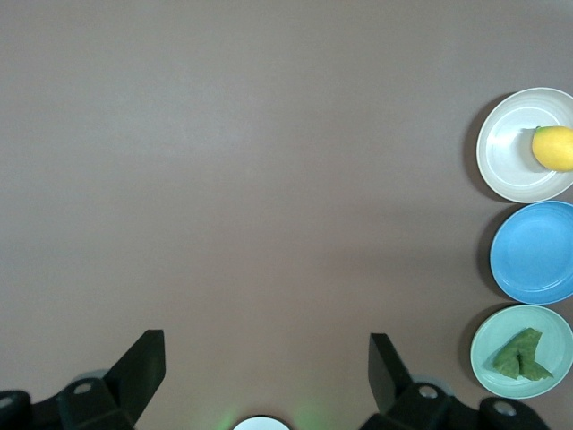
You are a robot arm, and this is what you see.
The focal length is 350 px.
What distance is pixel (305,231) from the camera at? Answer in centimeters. Depth: 65.3cm.
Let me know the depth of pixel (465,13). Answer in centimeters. About 58.7cm from the camera.
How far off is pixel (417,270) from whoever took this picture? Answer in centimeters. Its depth is about 66.3cm.
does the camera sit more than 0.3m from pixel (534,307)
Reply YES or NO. YES
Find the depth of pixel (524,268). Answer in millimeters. Approximately 650mm.
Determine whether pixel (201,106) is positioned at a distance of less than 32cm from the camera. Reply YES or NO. NO
